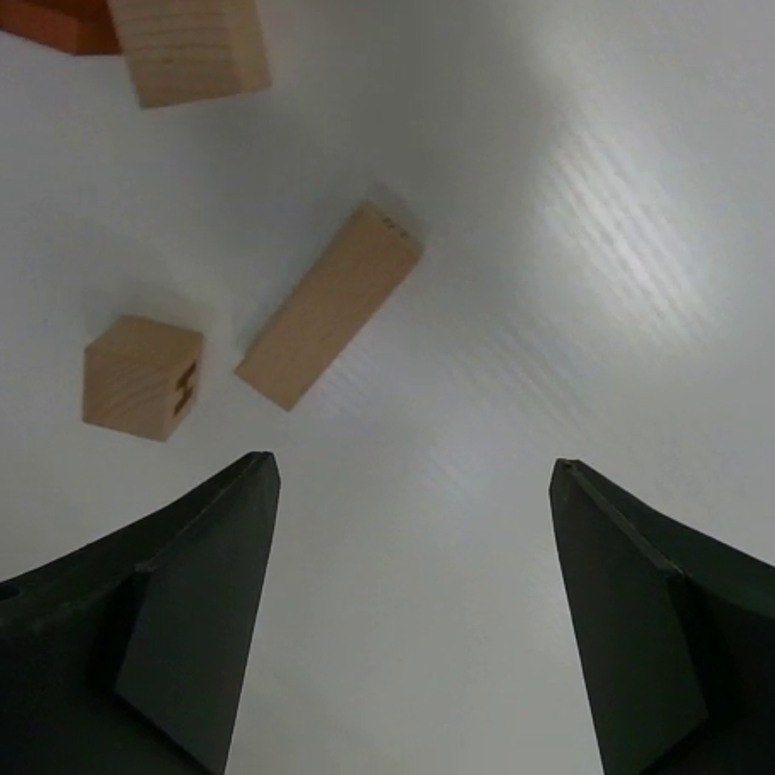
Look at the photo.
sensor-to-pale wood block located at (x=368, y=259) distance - 0.214 metres
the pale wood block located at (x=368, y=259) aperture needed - 0.024 metres
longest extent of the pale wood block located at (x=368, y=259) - 0.075 metres
